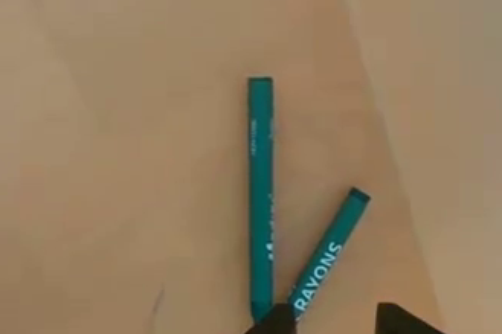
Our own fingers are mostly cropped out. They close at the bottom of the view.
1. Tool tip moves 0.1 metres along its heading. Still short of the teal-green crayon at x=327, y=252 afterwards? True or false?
False.
